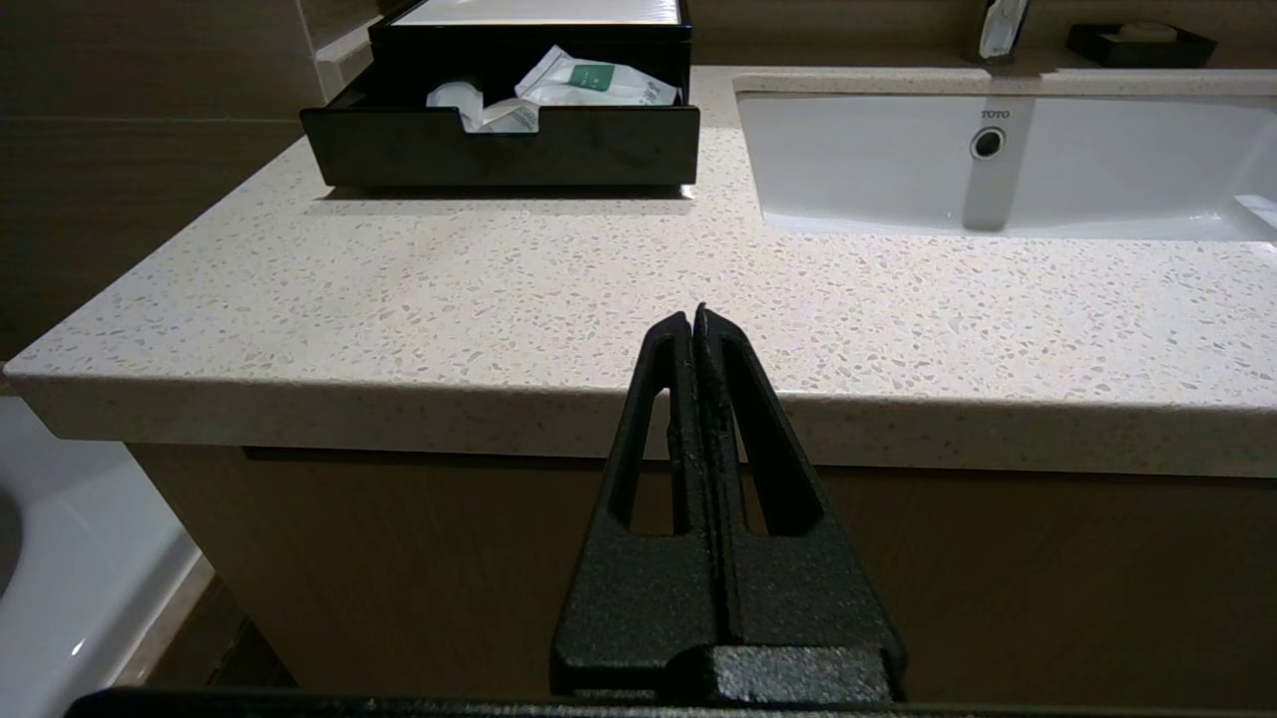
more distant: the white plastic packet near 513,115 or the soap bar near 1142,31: The soap bar
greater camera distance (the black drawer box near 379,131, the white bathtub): The white bathtub
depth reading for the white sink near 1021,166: 0.625m
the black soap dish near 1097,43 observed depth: 0.609m
